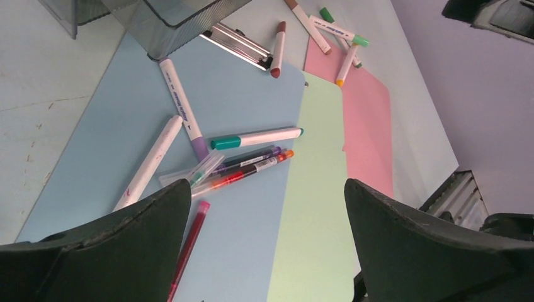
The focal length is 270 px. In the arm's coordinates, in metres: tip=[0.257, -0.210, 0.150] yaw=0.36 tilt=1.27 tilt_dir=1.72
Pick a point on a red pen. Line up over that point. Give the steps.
Red pen: pixel (204, 206)
Where the gripper would land: (185, 208)
Error right in the image: about 0.017 m
Error up in the image: about 0.003 m
Image right, in the arm's axes = (cos(yaw), sin(yaw)) = (cos(0.36), sin(0.36)) = (0.936, 0.352)
Image up, in the arm's axes = (-sin(yaw), cos(yaw)) = (-0.352, 0.936)
Move = error right * image right + error up * image up = 0.017 * (0.936, 0.352) + 0.003 * (-0.352, 0.936) = (0.015, 0.009) m
Goal = tip + move = (0.257, -0.210) + (0.015, 0.009) = (0.272, -0.201) m
Length of the move = sqrt(0.015^2 + 0.009^2) = 0.017 m
Lined up already (within 0.02 m)? 0.017 < 0.02, so yes
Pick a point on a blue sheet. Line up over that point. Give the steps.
Blue sheet: pixel (244, 102)
Where the gripper would land: (185, 208)
Error right in the image: about 0.056 m
Error up in the image: about 0.127 m
Image right, in the arm's axes = (cos(yaw), sin(yaw)) = (cos(0.36), sin(0.36)) = (0.936, 0.352)
Image up, in the arm's axes = (-sin(yaw), cos(yaw)) = (-0.352, 0.936)
Move = error right * image right + error up * image up = 0.056 * (0.936, 0.352) + 0.127 * (-0.352, 0.936) = (0.008, 0.139) m
Goal = tip + move = (0.257, -0.210) + (0.008, 0.139) = (0.265, -0.071) m
Length of the move = sqrt(0.008^2 + 0.139^2) = 0.139 m
Lined up already (within 0.02 m)? 0.139 >= 0.02, so no
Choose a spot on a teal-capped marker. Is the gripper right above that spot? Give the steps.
Teal-capped marker: pixel (273, 135)
Where the gripper would land: (185, 208)
Error right in the image: about 0.093 m
Error up in the image: about 0.090 m
Image right, in the arm's axes = (cos(yaw), sin(yaw)) = (cos(0.36), sin(0.36)) = (0.936, 0.352)
Image up, in the arm's axes = (-sin(yaw), cos(yaw)) = (-0.352, 0.936)
Move = error right * image right + error up * image up = 0.093 * (0.936, 0.352) + 0.090 * (-0.352, 0.936) = (0.055, 0.117) m
Goal = tip + move = (0.257, -0.210) + (0.055, 0.117) = (0.312, -0.093) m
Length of the move = sqrt(0.055^2 + 0.117^2) = 0.129 m
Lined up (within 0.02 m)? 0.129 >= 0.02, so no
